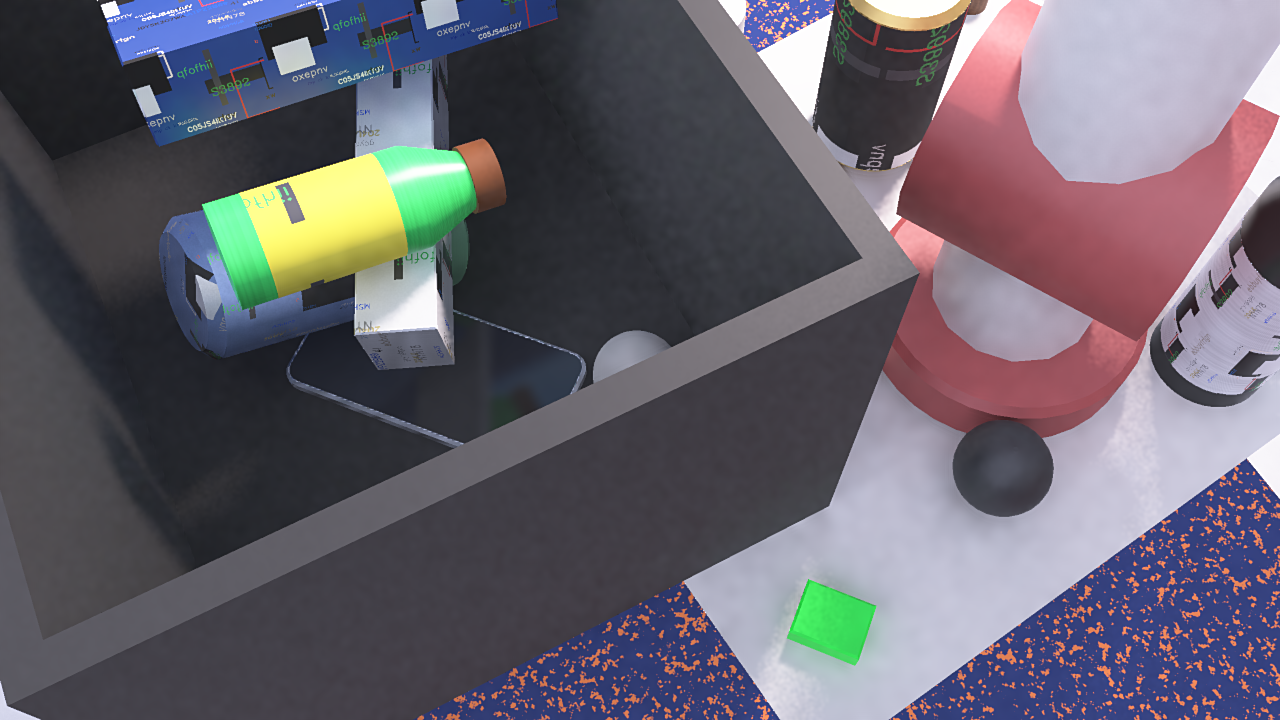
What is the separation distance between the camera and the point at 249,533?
57.4cm

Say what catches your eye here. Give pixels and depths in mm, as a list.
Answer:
- block [832, 622]: 540 mm

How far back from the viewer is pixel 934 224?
509 mm

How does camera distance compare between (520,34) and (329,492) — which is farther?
(520,34)

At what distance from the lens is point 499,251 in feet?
2.123

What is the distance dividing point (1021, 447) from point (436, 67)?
13.00 inches

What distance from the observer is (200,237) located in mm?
524

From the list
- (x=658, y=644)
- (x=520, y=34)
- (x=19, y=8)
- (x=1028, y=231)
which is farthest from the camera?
(x=520, y=34)

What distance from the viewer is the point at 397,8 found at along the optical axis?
1.593ft

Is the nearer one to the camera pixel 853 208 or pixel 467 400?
pixel 853 208

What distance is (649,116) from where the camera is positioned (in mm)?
533

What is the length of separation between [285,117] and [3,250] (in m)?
0.237

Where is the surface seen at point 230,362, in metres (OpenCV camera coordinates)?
(-0.215, 0.001, 0.617)

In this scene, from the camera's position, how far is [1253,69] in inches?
16.12

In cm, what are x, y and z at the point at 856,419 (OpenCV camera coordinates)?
(8.9, 2.5, 48.4)

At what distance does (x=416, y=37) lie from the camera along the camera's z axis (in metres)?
0.497

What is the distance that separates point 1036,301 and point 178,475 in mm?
422

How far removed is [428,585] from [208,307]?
0.197 meters
